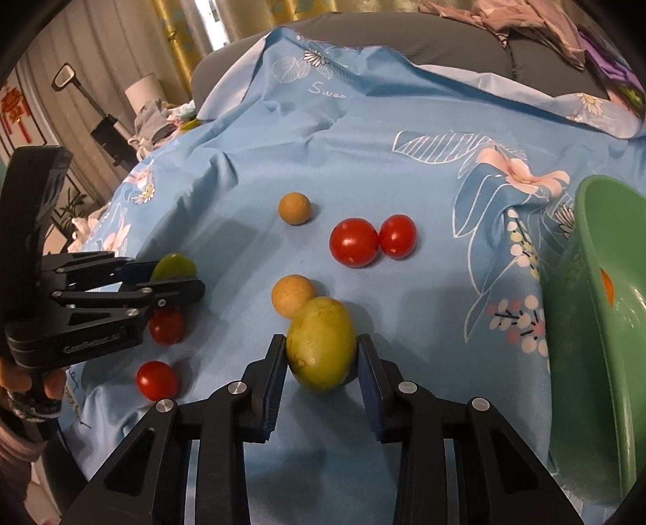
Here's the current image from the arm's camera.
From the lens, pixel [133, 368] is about 6 inches away.
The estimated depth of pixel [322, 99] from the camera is 15 inches.
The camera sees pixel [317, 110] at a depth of 11 inches.
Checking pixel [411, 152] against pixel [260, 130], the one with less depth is pixel [411, 152].
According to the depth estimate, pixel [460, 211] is 6 inches from the camera.
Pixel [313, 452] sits 4 inches from the camera.
